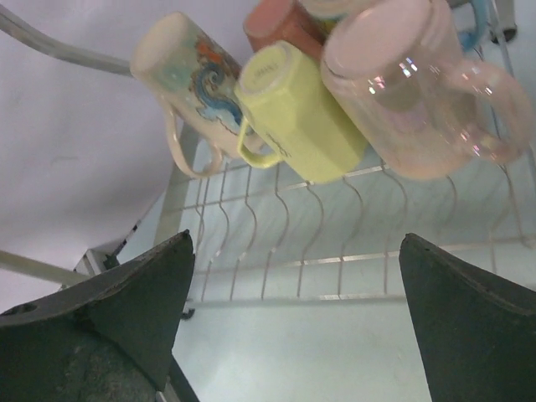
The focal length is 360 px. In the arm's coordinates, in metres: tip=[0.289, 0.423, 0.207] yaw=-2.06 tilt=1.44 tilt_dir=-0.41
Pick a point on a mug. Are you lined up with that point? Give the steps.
Mug: pixel (295, 116)
Where the gripper would land if it went straight down: (423, 323)
Offset right in the picture ~ -0.035 m
Offset up in the picture ~ 0.130 m
Picture right, in the arm's axes = (cos(yaw), sin(yaw)) = (cos(-2.06), sin(-2.06)) = (-0.470, -0.883)
Picture up, in the arm's axes = (-sin(yaw), cos(yaw)) = (0.883, -0.470)
Move = offset right * picture right + offset up * picture up = -0.035 * (-0.470, -0.883) + 0.130 * (0.883, -0.470) = (0.131, -0.030) m
Target = tip + move = (0.289, 0.423) + (0.131, -0.030) = (0.420, 0.393) m
Length of the move = sqrt(0.131**2 + (-0.030)**2) = 0.134 m
Lined up (within 0.02 m)? 0.134 >= 0.02, so no
